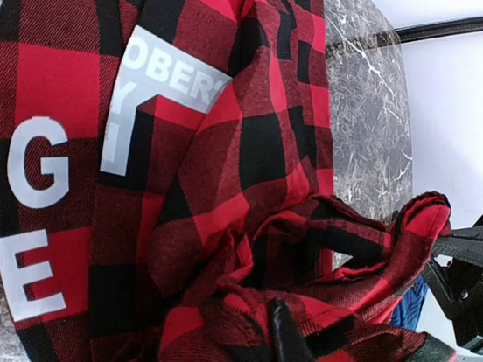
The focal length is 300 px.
Quick one: left or right to back the gripper off from the grey label seen at (154,69)? -> right
Which side of the frame should the red-and-black checked shirt seen at (187,252) be slid toward to align with the gripper? -> right
If the red-and-black checked shirt seen at (187,252) were slid to the grey label seen at (154,69), which way would it move in the image, down or up? -> up
